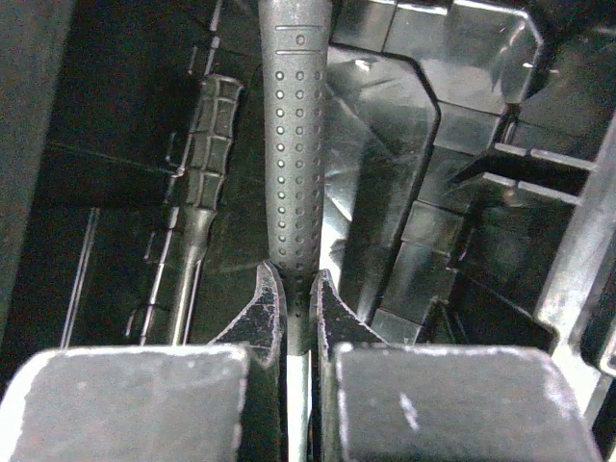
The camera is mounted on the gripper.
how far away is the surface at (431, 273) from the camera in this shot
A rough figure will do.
Approx. 192 millimeters
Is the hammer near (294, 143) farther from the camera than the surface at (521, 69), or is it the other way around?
The surface at (521, 69)
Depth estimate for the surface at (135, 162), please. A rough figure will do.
Approx. 191 millimeters
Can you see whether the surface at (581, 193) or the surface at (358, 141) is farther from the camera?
The surface at (358, 141)
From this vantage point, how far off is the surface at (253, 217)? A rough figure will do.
Approx. 213 millimeters
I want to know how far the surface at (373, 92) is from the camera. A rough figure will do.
Approx. 194 millimeters
